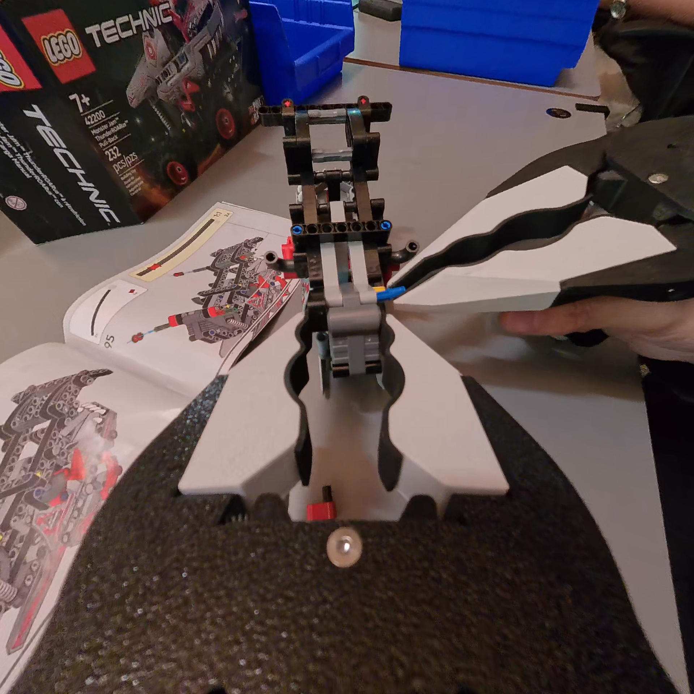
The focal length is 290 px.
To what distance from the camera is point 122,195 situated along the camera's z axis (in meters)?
0.256

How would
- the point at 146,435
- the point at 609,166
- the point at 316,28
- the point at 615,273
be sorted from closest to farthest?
the point at 615,273, the point at 609,166, the point at 146,435, the point at 316,28

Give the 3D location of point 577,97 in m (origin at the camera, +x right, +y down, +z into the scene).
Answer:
(0.374, -0.406, 0.473)

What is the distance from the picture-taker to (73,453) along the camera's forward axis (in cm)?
15.7

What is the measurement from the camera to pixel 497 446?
0.072 meters

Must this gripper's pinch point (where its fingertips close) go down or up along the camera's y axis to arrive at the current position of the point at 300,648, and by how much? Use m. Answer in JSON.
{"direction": "down", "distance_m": 0.055}

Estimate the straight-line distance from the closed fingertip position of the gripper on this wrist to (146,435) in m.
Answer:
0.130

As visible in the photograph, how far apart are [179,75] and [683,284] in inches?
15.52

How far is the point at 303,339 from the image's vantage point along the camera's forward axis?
119mm

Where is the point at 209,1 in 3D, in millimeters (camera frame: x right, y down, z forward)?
(-131, -330, 278)

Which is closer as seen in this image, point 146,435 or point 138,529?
point 138,529

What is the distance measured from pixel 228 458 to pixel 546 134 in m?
0.545

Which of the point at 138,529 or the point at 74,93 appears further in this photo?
the point at 74,93

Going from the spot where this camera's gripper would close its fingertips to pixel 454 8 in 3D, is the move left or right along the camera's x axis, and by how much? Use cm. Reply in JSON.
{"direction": "right", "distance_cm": 16.6}

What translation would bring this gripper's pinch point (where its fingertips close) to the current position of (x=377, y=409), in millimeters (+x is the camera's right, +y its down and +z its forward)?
(19, 55, 34)

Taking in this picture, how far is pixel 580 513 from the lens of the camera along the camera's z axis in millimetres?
59

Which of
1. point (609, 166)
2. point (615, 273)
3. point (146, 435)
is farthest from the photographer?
point (146, 435)

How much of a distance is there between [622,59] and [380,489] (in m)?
1.273

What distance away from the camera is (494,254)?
123mm

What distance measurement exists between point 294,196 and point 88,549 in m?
0.324

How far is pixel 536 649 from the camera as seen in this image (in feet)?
0.131

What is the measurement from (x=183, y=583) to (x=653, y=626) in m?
0.208

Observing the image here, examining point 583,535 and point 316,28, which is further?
point 316,28

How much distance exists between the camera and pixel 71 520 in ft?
0.470

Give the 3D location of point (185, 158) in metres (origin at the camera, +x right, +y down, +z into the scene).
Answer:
(-0.168, -0.196, 0.302)

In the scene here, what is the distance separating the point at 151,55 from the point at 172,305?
219 mm

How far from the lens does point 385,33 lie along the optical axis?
644mm
